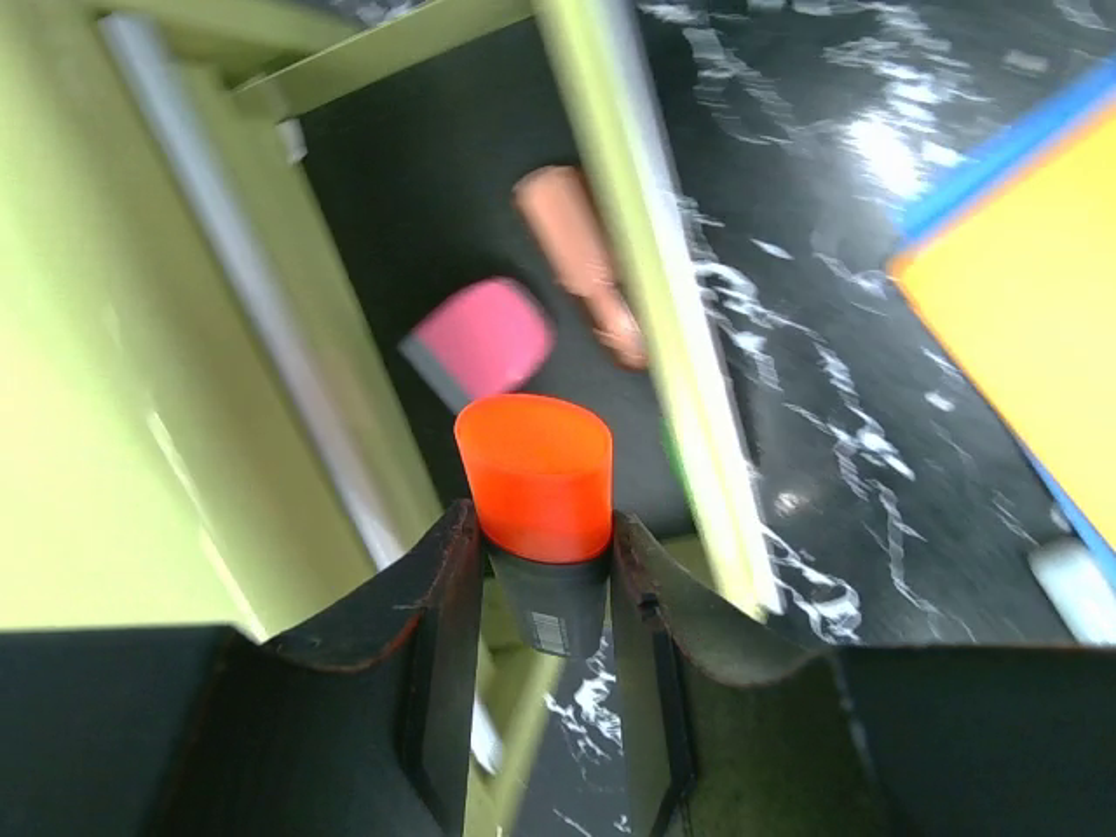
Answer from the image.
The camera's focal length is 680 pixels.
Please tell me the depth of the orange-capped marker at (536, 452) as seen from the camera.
11.3 cm.
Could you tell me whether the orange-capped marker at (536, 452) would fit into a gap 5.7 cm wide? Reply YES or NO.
YES.
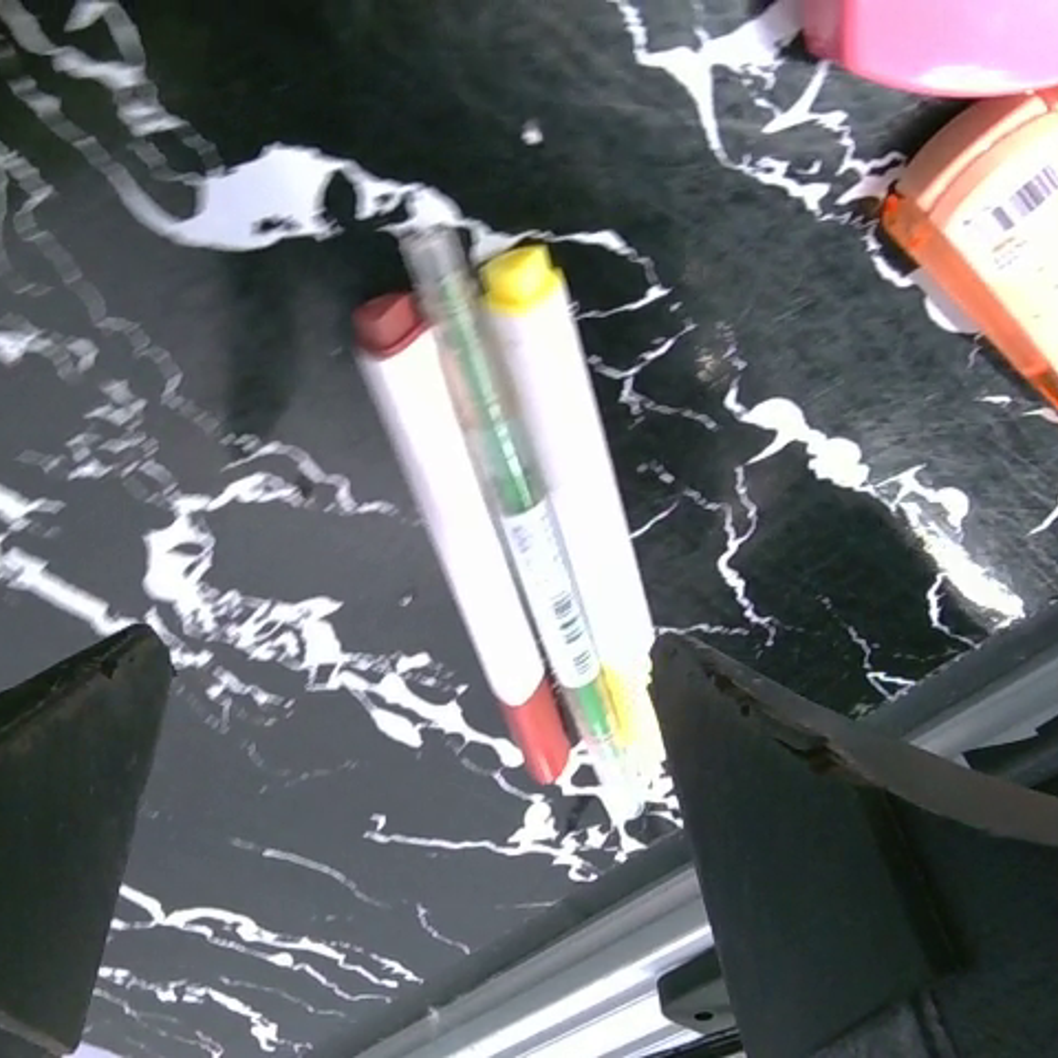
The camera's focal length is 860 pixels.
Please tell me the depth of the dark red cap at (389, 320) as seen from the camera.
14.1 cm.
